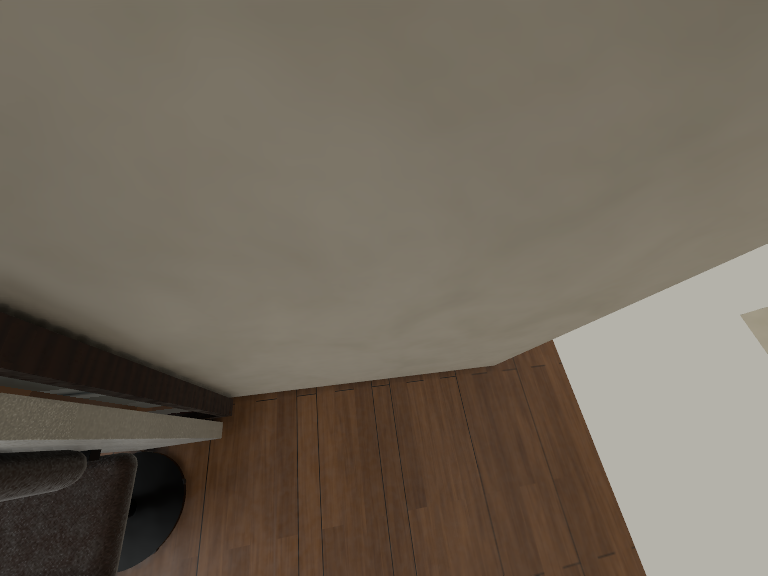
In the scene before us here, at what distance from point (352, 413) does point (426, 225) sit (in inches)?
70.35

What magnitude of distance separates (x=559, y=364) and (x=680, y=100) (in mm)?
2453

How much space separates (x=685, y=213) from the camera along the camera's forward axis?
0.64m

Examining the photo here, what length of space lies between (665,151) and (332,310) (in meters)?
0.76

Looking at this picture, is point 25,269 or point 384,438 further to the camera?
point 384,438

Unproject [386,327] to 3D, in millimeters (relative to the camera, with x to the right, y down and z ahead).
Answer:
(9, 144, 1070)

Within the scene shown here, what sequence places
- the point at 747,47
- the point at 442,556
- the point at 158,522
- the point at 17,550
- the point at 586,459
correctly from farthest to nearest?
the point at 586,459
the point at 442,556
the point at 158,522
the point at 17,550
the point at 747,47

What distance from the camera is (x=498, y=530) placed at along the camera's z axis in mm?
1842

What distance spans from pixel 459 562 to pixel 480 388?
1.03m

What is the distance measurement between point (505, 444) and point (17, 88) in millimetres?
2520

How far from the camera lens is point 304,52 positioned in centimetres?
27.9

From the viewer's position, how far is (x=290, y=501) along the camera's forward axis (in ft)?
5.74

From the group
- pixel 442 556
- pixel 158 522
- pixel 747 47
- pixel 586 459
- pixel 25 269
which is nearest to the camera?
pixel 747 47

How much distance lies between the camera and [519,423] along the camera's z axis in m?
2.16

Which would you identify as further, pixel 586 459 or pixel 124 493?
pixel 586 459

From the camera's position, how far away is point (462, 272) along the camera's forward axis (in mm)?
750

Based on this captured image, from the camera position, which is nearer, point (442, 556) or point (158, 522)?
point (158, 522)

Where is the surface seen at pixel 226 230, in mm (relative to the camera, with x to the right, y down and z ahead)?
(-260, -95, 485)

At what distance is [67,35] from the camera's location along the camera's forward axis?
0.803 ft

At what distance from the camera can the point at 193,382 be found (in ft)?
4.65

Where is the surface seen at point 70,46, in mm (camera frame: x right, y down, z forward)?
(-268, -206, 251)

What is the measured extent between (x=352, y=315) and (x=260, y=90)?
67.6 cm

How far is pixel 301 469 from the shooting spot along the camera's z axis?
6.003 feet
